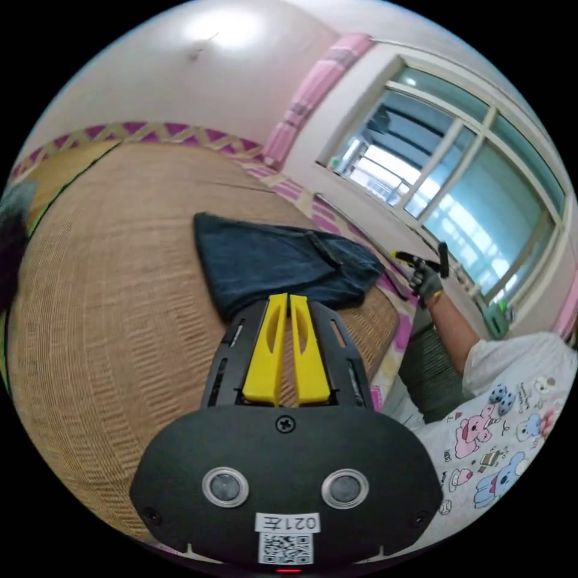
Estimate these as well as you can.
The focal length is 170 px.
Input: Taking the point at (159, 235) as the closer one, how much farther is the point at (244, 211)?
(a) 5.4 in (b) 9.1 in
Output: (b) 9.1 in
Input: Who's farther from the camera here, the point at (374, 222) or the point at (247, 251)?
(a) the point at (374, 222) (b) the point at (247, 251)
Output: (a) the point at (374, 222)
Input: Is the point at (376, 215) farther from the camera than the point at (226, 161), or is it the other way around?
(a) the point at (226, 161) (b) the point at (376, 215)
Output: (b) the point at (376, 215)
